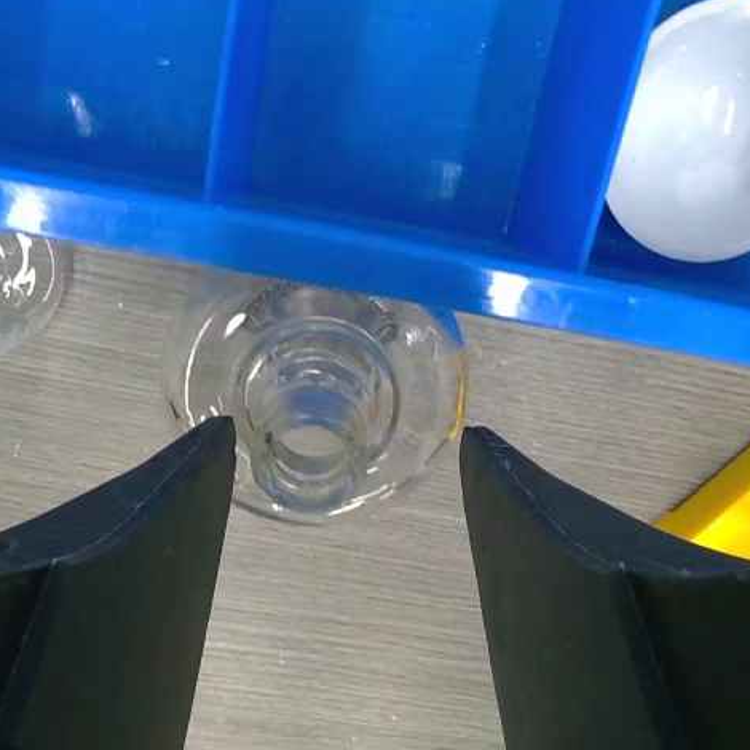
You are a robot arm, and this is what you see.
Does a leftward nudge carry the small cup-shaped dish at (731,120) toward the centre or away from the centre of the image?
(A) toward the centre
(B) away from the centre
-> (A) toward the centre
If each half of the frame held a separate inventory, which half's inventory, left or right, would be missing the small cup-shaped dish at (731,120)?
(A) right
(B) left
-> (B) left
